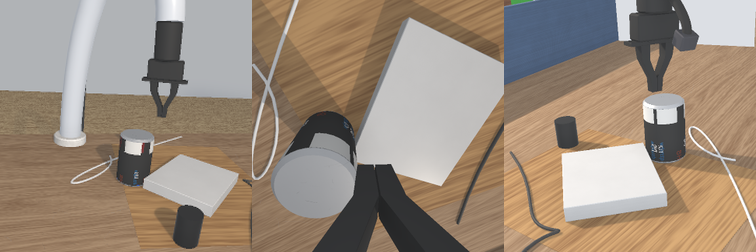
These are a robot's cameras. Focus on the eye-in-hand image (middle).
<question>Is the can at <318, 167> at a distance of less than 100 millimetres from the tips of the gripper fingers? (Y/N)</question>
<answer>Y</answer>
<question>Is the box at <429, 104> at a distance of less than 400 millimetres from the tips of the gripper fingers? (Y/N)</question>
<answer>Y</answer>
